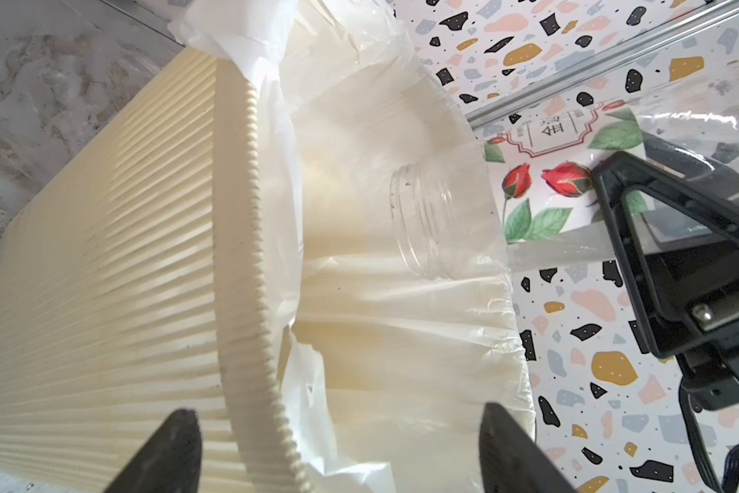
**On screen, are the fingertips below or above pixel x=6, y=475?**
Above.

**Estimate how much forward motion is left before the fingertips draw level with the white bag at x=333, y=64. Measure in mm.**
183 mm.

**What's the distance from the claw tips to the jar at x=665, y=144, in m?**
0.191 m.

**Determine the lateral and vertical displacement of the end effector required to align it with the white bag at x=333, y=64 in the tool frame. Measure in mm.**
5 mm left, then 34 mm up.

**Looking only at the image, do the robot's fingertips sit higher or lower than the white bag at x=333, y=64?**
Lower.

